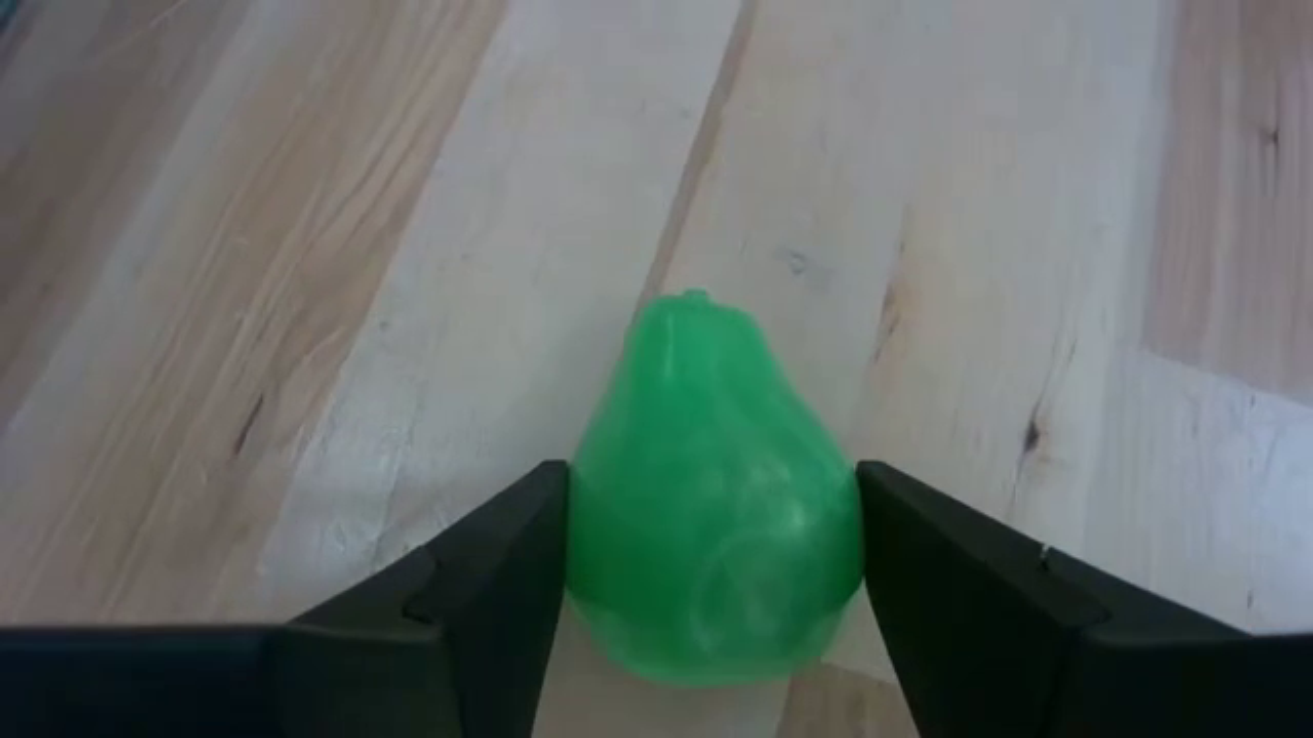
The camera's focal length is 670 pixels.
how wide would u say the green pear @ (x=710, y=503) is
Report lengths in cm.
Maybe 4.1 cm.
Please report the distance between the lens and the green pear @ (x=710, y=503). Report lengths in cm.
Estimated at 8.7 cm.
